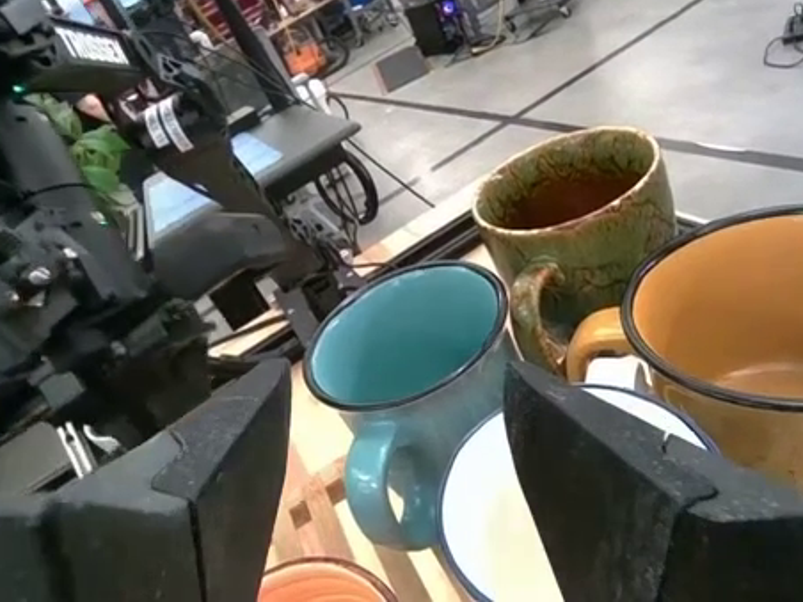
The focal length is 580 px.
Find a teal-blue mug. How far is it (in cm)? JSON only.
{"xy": [407, 359], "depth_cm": 34.3}
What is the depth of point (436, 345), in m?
0.338
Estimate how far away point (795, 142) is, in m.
2.037
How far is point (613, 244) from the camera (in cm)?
27.7
